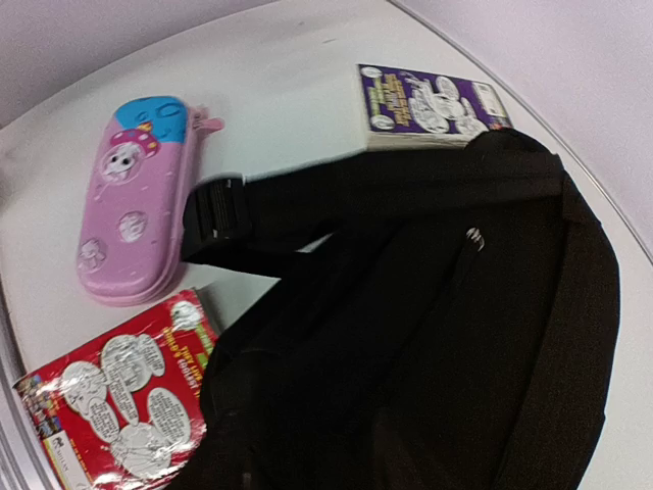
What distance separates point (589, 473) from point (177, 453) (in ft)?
1.324

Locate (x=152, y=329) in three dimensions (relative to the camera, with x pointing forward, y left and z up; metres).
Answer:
(0.254, 0.133, -0.066)

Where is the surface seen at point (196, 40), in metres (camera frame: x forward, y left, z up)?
(0.441, 0.183, 0.306)

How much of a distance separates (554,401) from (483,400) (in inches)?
3.09

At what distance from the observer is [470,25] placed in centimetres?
46.9

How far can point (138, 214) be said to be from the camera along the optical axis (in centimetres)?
27.7

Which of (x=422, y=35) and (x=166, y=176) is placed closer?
(x=166, y=176)

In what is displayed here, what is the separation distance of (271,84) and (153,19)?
0.242 metres

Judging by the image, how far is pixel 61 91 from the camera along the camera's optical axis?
1.276 ft

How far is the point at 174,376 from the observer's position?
0.245 metres

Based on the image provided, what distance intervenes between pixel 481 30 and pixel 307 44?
28.9 centimetres

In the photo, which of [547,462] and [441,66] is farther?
[441,66]

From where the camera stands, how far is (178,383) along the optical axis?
243 millimetres

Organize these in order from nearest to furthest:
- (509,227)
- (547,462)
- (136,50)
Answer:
1. (547,462)
2. (509,227)
3. (136,50)

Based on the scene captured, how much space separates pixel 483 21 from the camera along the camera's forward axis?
1.465 ft

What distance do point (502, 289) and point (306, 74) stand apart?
34.5 cm

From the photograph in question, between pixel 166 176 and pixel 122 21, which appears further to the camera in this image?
pixel 122 21

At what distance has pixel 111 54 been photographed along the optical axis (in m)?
0.419

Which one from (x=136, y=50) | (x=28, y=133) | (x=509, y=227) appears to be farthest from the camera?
(x=136, y=50)

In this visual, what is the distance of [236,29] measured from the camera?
0.458 metres

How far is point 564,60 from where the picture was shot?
1.219 feet

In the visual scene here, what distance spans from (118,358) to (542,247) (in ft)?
1.260

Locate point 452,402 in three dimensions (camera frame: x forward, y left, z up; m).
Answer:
(0.218, -0.093, -0.110)
